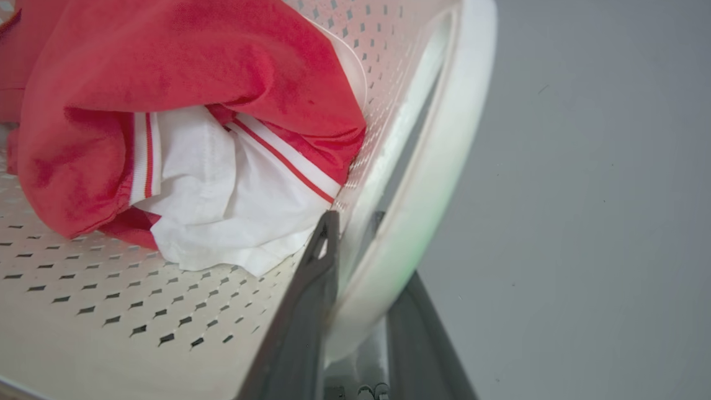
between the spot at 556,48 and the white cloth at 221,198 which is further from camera the spot at 556,48
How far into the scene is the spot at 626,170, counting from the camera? 440 millimetres
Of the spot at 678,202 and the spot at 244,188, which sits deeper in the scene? the spot at 678,202
